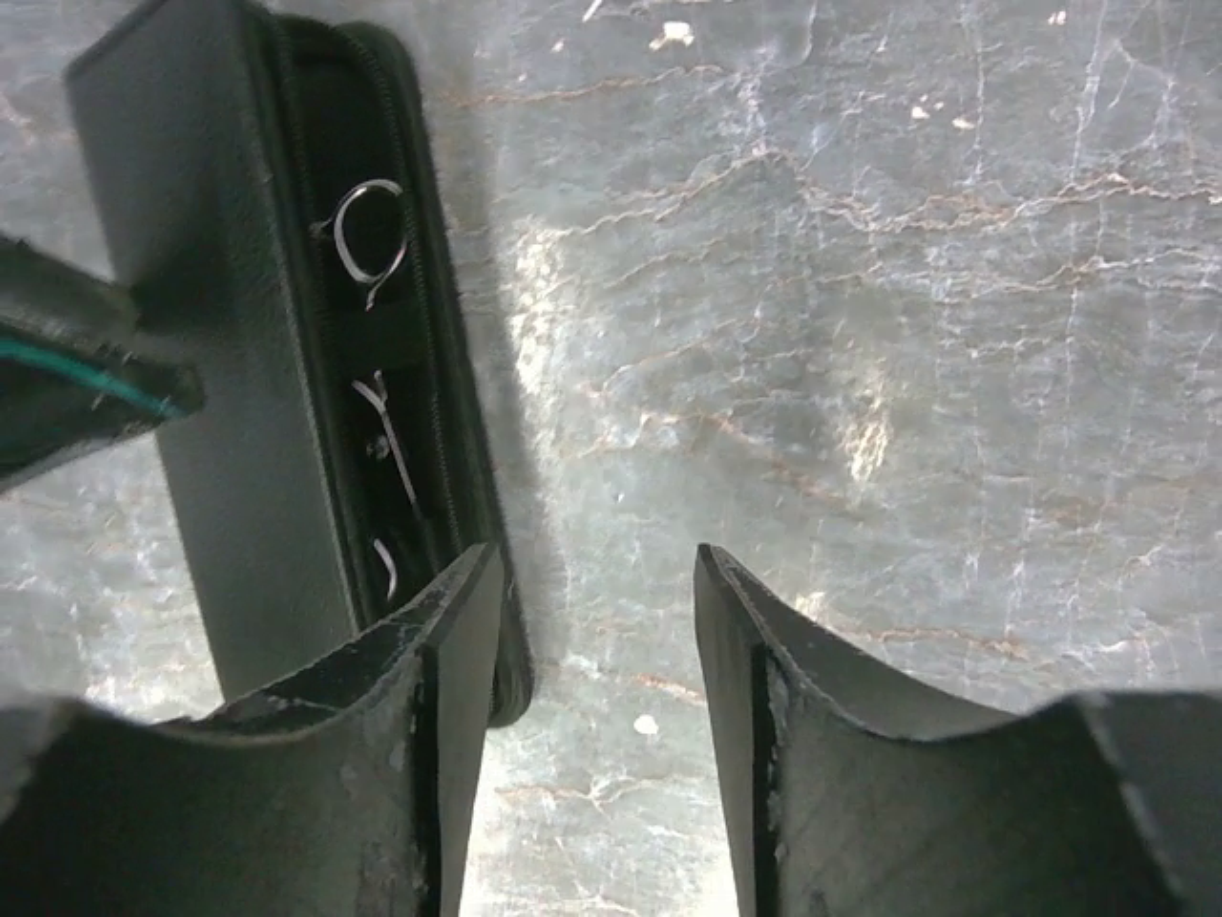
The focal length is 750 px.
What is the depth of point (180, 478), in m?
0.223
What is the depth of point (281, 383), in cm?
18.3
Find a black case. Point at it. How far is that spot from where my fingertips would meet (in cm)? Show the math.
Where the fingertips would meet: pixel (597, 565), depth ≈ 14.9 cm
Black case: pixel (231, 119), depth ≈ 17.2 cm
Ahead = object depth - fingertip depth = 17.2 - 14.9 = 2.3 cm
Right of the fingertips ≈ -8.6 cm
Down from the fingertips ≈ -10.0 cm
Straight-line distance = √(ahead² + right² + down²) = √(2.3² + (-8.6)² + (-10.0)²) = 13.4 cm
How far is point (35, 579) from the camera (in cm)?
28.9
